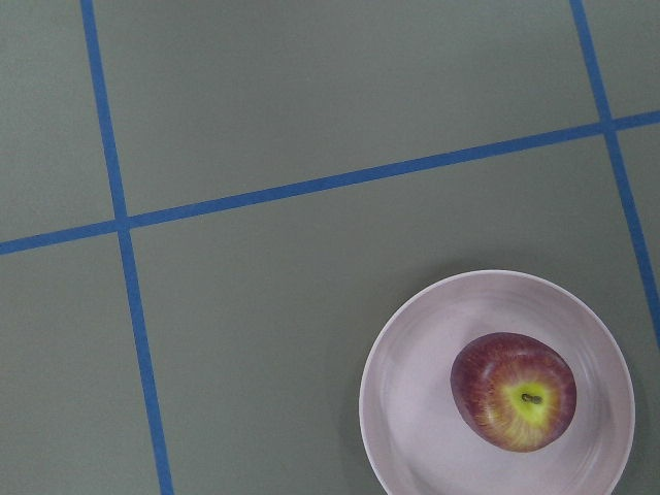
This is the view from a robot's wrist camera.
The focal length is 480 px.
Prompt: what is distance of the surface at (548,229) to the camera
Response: approx. 15.1 in

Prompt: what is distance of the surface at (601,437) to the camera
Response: approx. 14.1 in

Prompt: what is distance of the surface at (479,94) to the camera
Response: approx. 15.5 in

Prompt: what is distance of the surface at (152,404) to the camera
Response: approx. 14.9 in

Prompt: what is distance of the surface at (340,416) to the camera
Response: approx. 14.8 in

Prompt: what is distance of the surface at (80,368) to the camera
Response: approx. 15.0 in

